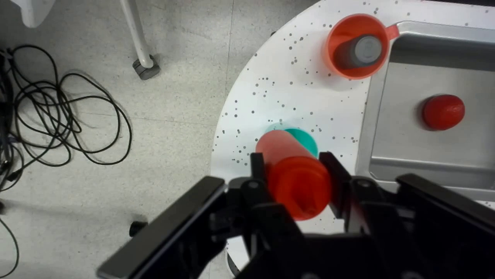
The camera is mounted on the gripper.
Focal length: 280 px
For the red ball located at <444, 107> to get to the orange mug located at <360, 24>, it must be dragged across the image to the left.
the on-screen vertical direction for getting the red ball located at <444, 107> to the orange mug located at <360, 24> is up
